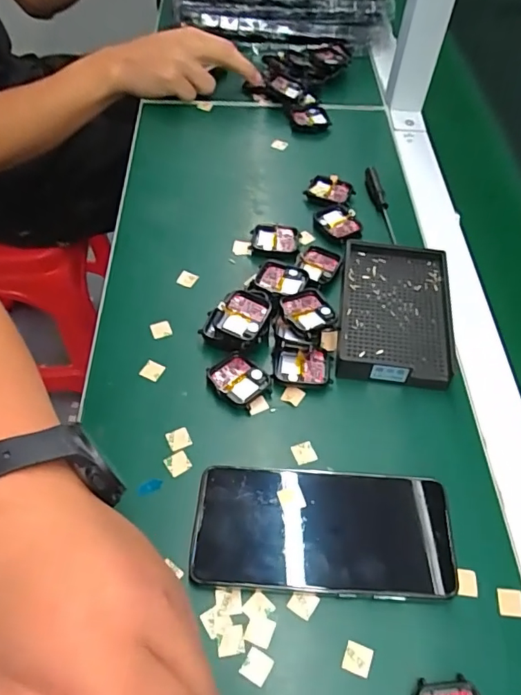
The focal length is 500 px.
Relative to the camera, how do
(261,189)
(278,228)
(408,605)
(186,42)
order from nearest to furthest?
(408,605) < (278,228) < (261,189) < (186,42)

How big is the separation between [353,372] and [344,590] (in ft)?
0.533

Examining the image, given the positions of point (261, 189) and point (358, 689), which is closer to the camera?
point (358, 689)

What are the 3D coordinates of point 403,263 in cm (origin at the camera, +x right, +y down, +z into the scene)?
(13.1, -7.5, 46.0)

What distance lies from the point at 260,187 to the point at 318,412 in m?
0.275

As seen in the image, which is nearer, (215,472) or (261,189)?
(215,472)

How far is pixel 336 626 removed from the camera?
11.39 inches

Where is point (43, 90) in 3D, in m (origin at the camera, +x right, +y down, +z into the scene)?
(-0.251, -0.296, 0.621)

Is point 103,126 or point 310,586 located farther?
point 103,126

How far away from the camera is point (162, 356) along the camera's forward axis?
414 mm

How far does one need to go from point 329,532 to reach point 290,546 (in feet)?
0.090

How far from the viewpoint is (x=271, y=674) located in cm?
27.3

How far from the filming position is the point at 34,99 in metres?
0.622

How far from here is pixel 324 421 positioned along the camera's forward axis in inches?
14.89

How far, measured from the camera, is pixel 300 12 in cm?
69.6

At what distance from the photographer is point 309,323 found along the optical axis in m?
0.402

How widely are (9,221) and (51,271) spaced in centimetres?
10.8

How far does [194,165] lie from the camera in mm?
576

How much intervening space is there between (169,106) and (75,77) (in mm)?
109

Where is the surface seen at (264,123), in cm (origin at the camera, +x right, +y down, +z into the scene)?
(0.6, -26.8, 63.3)

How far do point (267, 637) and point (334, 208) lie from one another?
0.393 m

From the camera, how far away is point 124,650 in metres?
0.164

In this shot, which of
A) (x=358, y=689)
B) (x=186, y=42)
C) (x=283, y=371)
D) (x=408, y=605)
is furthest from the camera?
(x=186, y=42)
